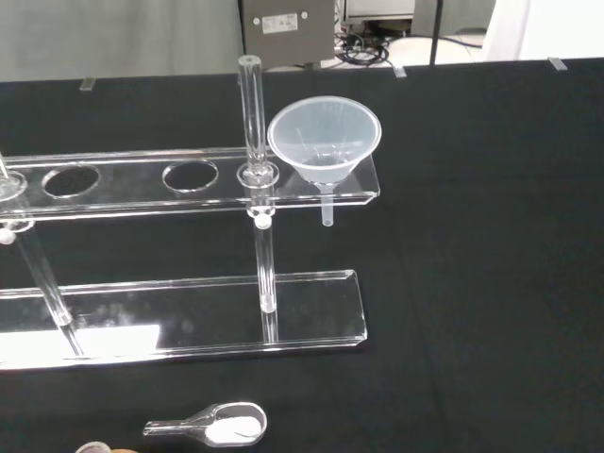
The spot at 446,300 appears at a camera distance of 624 millimeters.
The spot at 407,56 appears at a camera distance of 2351 millimeters.
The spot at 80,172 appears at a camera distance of 496 millimeters.
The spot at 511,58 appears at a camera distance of 1626 millimeters.
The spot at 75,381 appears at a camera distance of 546 millimeters.
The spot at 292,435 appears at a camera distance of 508 millimeters.
